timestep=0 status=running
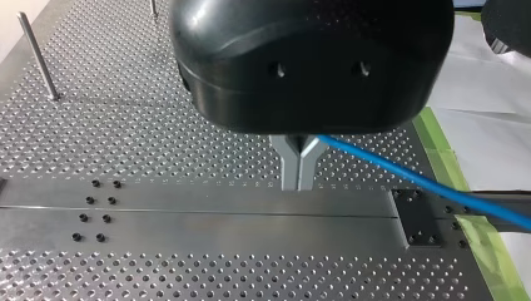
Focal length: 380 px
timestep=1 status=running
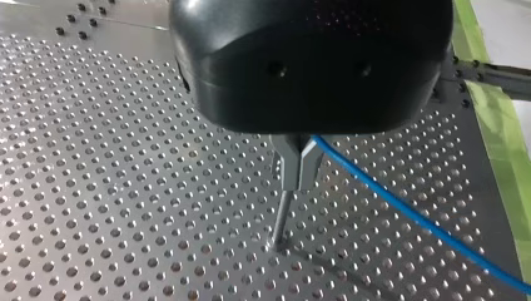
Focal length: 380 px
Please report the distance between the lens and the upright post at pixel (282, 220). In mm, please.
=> In this image, the depth of the upright post at pixel (282, 220) is roughly 310 mm.
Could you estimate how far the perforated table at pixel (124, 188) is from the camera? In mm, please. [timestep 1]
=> The depth at the perforated table at pixel (124, 188) is 363 mm.
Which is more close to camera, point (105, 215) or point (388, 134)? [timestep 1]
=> Point (105, 215) and point (388, 134) differ in depth, and the closer of them is point (105, 215).
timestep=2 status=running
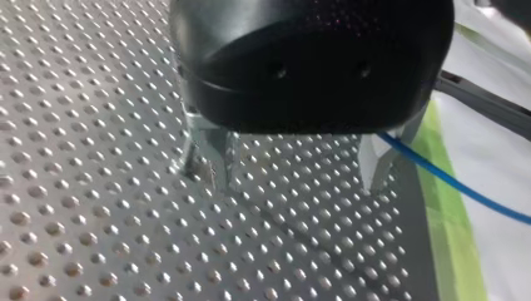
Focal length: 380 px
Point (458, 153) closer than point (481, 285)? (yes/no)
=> no
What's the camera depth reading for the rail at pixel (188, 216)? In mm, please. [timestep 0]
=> From the lens, the rail at pixel (188, 216) is about 537 mm away.
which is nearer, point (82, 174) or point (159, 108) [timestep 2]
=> Comparing point (82, 174) with point (159, 108), the nearer to the camera is point (82, 174).
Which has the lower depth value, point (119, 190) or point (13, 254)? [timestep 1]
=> Of point (119, 190) and point (13, 254), the shallower in depth is point (13, 254).
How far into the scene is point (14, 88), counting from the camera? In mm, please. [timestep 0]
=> As far as I can tell, point (14, 88) is 688 mm from the camera.
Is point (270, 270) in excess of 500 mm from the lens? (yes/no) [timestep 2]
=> no
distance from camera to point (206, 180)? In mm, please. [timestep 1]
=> Seen from the camera, point (206, 180) lies at a depth of 377 mm.
